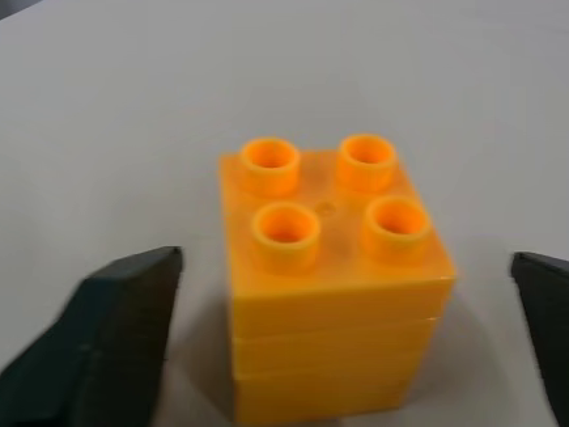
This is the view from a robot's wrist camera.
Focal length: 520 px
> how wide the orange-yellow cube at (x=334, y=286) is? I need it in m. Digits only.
0.034
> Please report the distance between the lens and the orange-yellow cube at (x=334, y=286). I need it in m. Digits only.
0.075
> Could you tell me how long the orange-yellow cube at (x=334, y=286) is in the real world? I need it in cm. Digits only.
5.0
